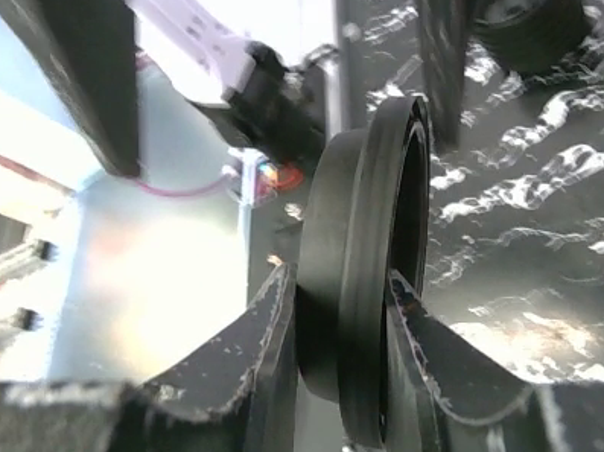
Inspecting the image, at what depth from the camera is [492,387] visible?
73mm

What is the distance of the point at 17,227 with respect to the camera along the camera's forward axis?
3.639ft

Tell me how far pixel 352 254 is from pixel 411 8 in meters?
0.588

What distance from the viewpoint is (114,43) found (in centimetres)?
17.3

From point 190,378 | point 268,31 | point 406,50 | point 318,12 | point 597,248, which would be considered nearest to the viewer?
point 190,378

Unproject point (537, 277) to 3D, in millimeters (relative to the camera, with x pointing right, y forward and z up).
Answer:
(178, 438, -39)

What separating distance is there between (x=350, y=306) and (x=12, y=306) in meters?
0.881

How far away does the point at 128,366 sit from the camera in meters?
0.691

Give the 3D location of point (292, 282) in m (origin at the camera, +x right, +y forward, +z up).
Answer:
(-0.002, 0.128, -0.012)

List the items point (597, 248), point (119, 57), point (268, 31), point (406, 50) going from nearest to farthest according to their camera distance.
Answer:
point (119, 57) → point (597, 248) → point (406, 50) → point (268, 31)

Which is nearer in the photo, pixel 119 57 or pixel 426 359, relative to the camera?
pixel 426 359

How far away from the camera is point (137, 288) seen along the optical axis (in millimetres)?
739

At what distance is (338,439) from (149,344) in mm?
278

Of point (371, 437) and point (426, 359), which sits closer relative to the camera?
point (426, 359)

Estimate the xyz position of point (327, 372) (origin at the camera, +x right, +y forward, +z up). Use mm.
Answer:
(5, 124, -30)

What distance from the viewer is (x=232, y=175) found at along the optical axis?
28.13 inches

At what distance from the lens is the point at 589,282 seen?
1.356 feet

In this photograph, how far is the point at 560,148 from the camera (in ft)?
1.528

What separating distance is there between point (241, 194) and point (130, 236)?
192 mm

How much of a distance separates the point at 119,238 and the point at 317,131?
0.336m

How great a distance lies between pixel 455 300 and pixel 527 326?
6.2 centimetres

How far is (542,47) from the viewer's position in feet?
1.546

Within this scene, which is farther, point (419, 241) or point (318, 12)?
point (318, 12)
